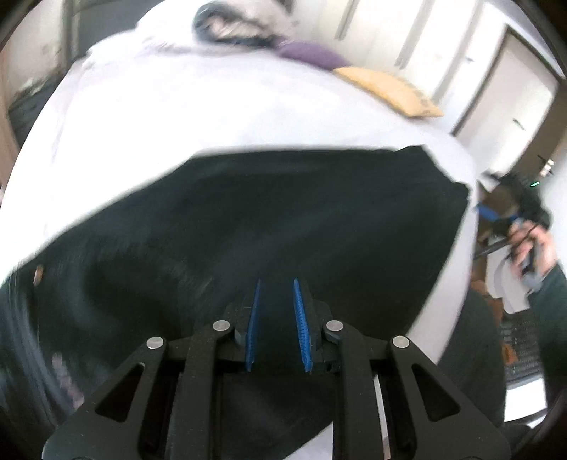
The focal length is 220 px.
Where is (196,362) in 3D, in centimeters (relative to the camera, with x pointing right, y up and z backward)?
(-2.5, -4.0, -5.6)

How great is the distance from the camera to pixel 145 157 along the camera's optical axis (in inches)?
10.46

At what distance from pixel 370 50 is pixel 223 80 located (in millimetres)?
2724

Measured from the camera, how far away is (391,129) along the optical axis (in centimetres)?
55.5

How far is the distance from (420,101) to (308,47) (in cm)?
55.7

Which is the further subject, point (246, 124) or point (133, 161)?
point (246, 124)

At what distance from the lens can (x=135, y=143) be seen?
0.913 feet

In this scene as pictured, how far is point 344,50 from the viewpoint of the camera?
1995mm

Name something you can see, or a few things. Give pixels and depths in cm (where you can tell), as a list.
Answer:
- white bed (213, 106): 38.7 cm
- black pants (284, 219)

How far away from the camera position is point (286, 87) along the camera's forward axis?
21.17 inches

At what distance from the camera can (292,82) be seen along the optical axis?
0.574 metres

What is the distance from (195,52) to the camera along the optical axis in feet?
2.053

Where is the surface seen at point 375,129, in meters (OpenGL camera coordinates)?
(0.259, 0.269, -0.508)

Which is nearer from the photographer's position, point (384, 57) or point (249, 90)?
point (249, 90)

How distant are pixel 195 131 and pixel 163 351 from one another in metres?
0.347

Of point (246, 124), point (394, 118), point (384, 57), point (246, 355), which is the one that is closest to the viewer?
point (246, 355)

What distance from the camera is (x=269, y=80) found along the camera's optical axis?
54.6 centimetres

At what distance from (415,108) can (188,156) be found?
868 millimetres
